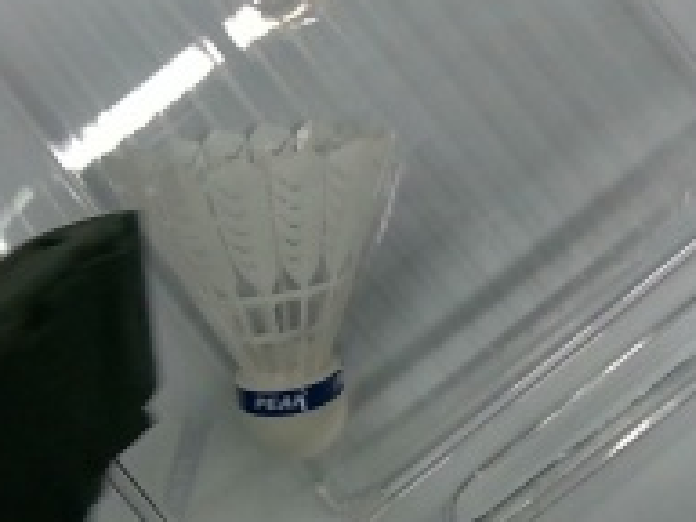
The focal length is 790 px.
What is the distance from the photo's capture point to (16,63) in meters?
0.221

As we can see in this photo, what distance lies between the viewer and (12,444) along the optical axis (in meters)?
0.073

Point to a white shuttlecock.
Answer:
(280,266)

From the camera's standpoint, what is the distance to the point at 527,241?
0.684 feet

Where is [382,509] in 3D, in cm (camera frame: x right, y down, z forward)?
(1.0, 6.7, 21.7)

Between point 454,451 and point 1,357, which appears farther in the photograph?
point 454,451

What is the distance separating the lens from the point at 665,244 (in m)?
0.204

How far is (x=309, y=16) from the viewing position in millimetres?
213

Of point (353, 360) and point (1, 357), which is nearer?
point (1, 357)

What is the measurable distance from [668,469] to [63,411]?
17.6cm

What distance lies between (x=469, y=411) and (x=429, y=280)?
37 millimetres

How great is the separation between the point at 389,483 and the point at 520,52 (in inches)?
4.80

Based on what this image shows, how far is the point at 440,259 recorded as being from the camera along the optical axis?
21.1 centimetres

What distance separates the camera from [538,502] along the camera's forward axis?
0.694 feet

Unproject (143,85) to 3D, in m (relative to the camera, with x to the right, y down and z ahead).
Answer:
(-0.054, -0.048, 0.218)

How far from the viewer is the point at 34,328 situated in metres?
0.076

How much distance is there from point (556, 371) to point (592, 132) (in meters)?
0.065

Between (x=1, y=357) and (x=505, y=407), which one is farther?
(x=505, y=407)
